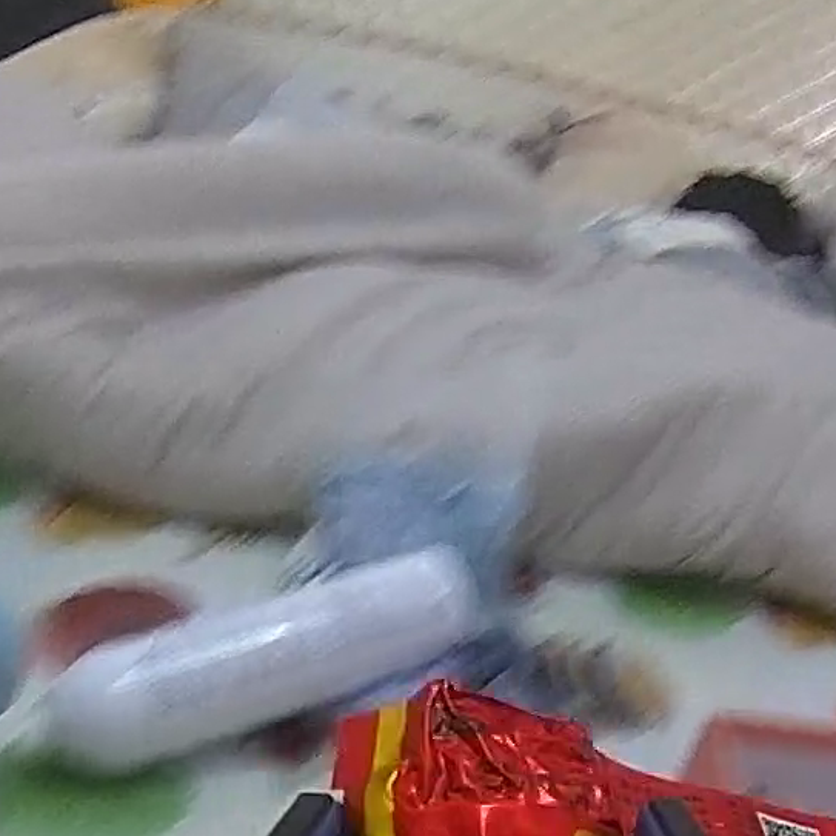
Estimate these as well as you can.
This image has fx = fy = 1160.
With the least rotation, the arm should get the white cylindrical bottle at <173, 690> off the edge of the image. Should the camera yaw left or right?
right
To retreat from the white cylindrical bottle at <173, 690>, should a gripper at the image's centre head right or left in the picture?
right
